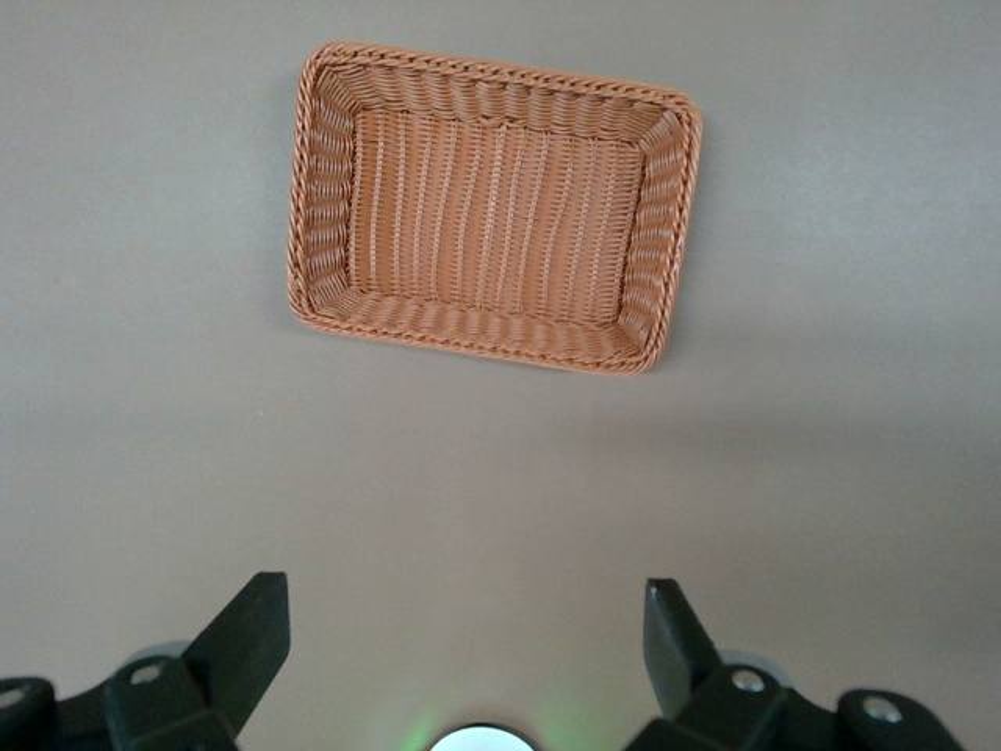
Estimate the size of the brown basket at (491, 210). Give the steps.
Physical span ≈ 34.4 cm
Opposite edges: (292, 181), (684, 237)
Span in the image = sqrt((684 - 292)^2 + (237 - 181)^2) = 396 px
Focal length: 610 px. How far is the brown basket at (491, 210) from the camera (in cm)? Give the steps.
Depth = focal length * physical span / span in the image = 610 * 34.4 / 396 = 53.0 cm
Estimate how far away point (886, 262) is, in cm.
57.9
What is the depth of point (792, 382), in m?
0.607
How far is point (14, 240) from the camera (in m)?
0.609
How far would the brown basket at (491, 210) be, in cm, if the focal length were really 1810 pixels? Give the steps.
Depth = focal length * physical span / span in the image = 1810 * 34.4 / 396 = 157.2 cm
